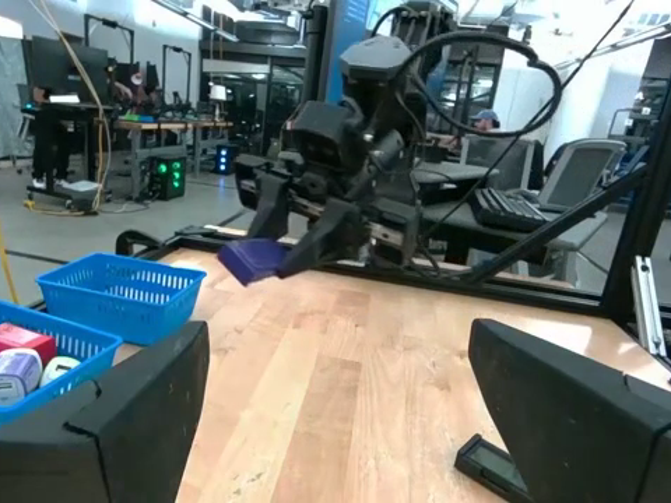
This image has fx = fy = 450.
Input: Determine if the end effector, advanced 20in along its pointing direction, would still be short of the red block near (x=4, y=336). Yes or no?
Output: No
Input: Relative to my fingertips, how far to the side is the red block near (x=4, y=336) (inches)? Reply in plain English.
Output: Close to 9.9in to the left.
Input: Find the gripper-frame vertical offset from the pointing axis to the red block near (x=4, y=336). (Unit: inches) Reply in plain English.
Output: A correction of 5.2in down.
